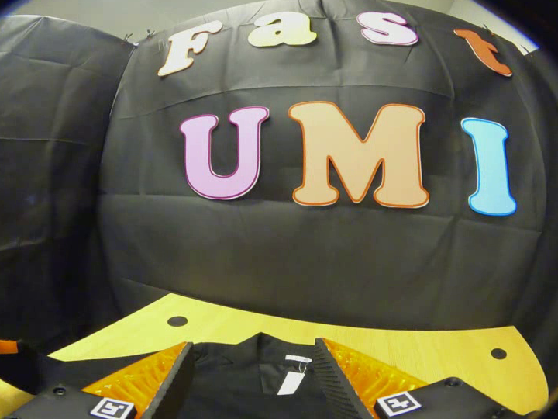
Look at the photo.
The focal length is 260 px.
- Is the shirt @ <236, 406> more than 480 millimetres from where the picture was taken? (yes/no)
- No.
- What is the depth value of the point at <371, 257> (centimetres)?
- 63.2 centimetres.
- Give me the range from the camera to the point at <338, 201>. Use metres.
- 0.659 metres.
